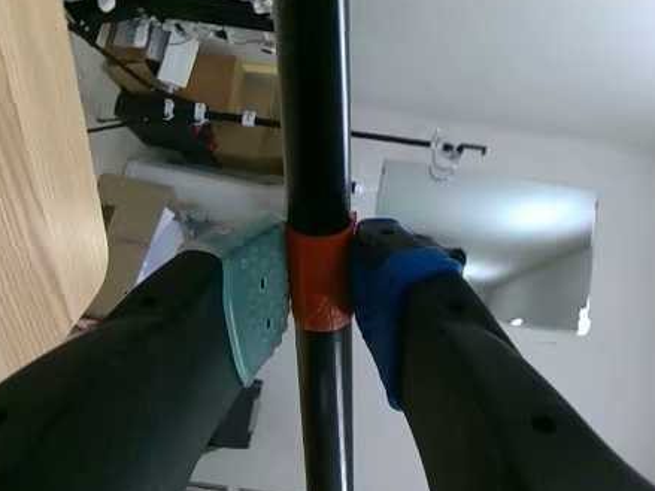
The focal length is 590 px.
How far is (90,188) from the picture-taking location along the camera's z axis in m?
0.51

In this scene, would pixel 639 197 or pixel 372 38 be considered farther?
pixel 639 197

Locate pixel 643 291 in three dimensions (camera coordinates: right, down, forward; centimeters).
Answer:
(132.6, 19.6, 235.1)

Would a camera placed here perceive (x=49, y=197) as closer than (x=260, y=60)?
Yes

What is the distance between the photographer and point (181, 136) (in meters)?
2.28

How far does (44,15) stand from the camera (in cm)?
40.4

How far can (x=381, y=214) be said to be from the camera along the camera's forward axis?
245.7 centimetres

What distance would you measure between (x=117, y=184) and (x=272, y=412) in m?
1.08

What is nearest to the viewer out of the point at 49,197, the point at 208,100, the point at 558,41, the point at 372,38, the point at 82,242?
the point at 49,197

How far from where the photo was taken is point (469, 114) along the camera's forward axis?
7.635 feet

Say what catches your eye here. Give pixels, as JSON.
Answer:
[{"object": "rod", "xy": [309, 88]}]

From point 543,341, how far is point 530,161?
0.76 meters

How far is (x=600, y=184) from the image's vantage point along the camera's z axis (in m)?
2.41

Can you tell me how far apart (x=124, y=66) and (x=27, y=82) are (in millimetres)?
1714

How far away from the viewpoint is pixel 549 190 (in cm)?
242.2

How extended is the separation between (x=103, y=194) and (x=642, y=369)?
2.19 metres

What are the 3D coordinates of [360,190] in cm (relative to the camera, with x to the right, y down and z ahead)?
(13.9, -23.2, 243.6)

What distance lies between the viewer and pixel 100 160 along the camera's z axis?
2.13 metres
